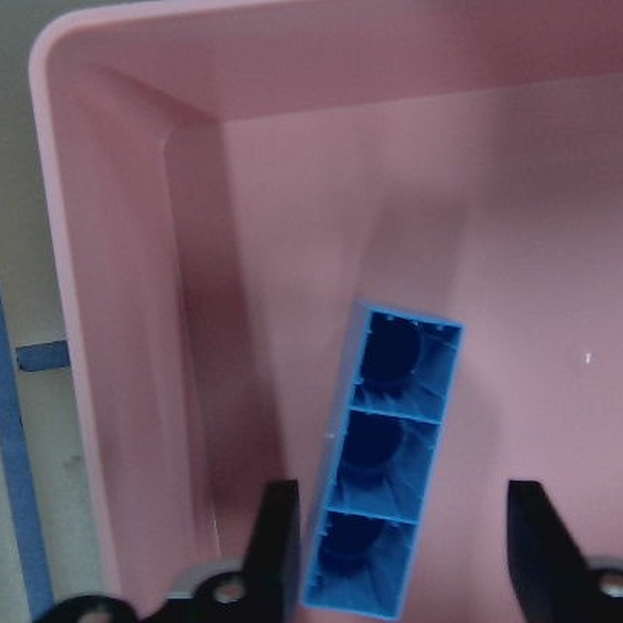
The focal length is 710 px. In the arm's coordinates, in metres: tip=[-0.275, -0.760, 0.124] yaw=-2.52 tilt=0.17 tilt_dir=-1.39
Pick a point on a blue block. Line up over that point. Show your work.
Blue block: pixel (400, 354)
Where the gripper would land: (369, 422)
Error right in the picture: about 0.013 m
Error up in the picture: about 0.025 m
Picture right, in the arm's axes = (cos(yaw), sin(yaw)) = (cos(-2.52), sin(-2.52)) = (-0.813, -0.582)
Picture up, in the arm's axes = (-sin(yaw), cos(yaw)) = (0.582, -0.813)
Move = error right * picture right + error up * picture up = 0.013 * (-0.813, -0.582) + 0.025 * (0.582, -0.813) = (0.004, -0.028) m
Target = tip + move = (-0.275, -0.760) + (0.004, -0.028) = (-0.271, -0.788) m
Distance to move = sqrt(0.004^2 + (-0.028)^2) = 0.028 m
Already lined up (within 0.02 m)? 0.028 >= 0.02, so no
